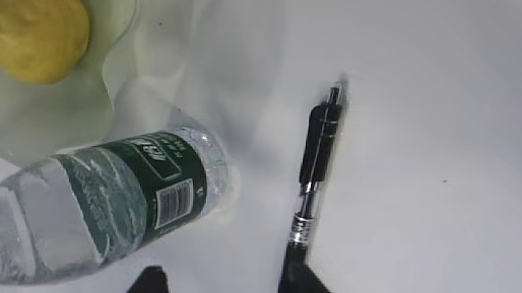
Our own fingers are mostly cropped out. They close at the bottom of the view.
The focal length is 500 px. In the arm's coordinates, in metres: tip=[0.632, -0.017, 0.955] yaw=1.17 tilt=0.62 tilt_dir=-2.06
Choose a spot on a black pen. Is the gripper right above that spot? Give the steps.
Black pen: at (315, 168)
Going straight down, the gripper lands at: (406, 127)
Gap right in the picture ≈ -0.041 m
Gap up in the picture ≈ -0.028 m
Picture right, in the arm's axes = (cos(yaw), sin(yaw)) = (cos(1.17), sin(1.17)) = (0.390, 0.921)
Picture up, in the arm's axes = (-sin(yaw), cos(yaw)) = (-0.921, 0.390)
Move = gap right * picture right + gap up * picture up = -0.041 * (0.390, 0.921) + (-0.028) * (-0.921, 0.390) = (0.010, -0.049) m
Goal = tip + move = (0.632, -0.017) + (0.010, -0.049) = (0.642, -0.066) m
Length of the move = sqrt(0.010^2 + (-0.049)^2) = 0.050 m
Lined up (within 0.02 m)? 0.050 >= 0.02, so no
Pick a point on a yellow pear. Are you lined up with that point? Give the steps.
Yellow pear: at (15, 22)
Going straight down, the gripper lands at: (406, 127)
Gap right in the picture ≈ -0.223 m
Gap up in the picture ≈ 0.041 m
Picture right, in the arm's axes = (cos(yaw), sin(yaw)) = (cos(1.17), sin(1.17)) = (0.390, 0.921)
Picture up, in the arm's axes = (-sin(yaw), cos(yaw)) = (-0.921, 0.390)
Move = gap right * picture right + gap up * picture up = -0.223 * (0.390, 0.921) + 0.041 * (-0.921, 0.390) = (-0.125, -0.189) m
Goal = tip + move = (0.632, -0.017) + (-0.125, -0.189) = (0.507, -0.206) m
Length of the move = sqrt((-0.125)^2 + (-0.189)^2) = 0.227 m
Lined up (within 0.02 m)? 0.227 >= 0.02, so no
